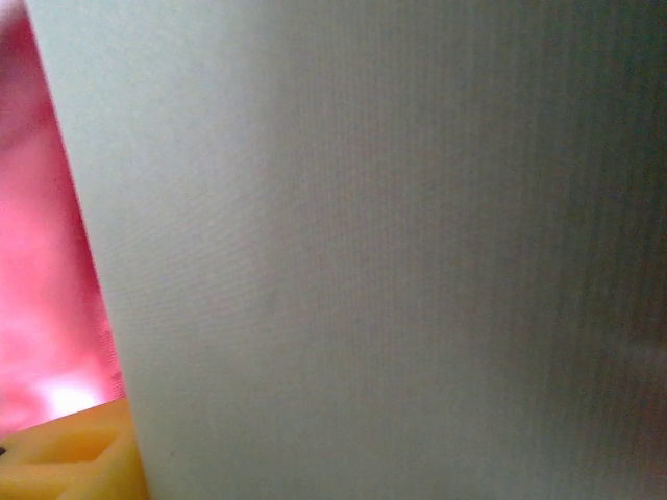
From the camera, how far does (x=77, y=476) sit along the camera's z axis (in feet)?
0.18

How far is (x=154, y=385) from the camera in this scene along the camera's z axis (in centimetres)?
6.2

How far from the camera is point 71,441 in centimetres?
6.8

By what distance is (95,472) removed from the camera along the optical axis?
0.06m

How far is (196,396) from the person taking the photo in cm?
6.1

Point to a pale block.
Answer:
[365, 250]

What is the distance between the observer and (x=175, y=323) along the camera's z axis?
0.06 m

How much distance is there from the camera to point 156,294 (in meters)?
0.06
